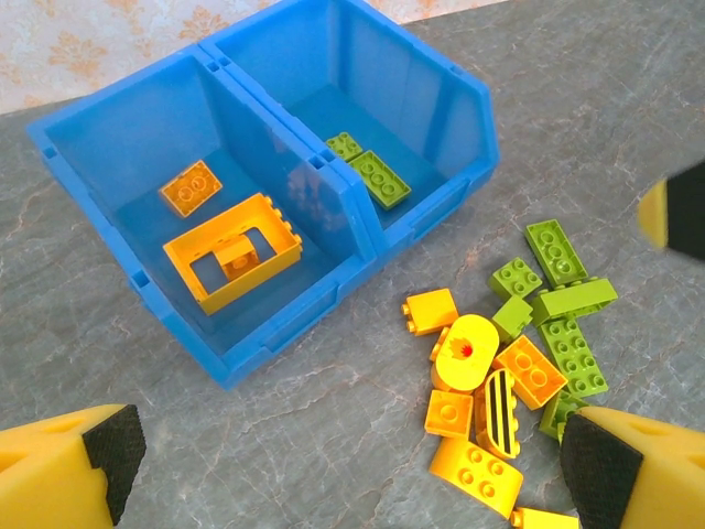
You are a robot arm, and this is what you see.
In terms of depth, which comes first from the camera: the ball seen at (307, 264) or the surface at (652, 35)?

no ball in this image

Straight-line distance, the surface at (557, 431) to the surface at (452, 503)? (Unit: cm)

9.5 centimeters

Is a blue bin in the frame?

yes

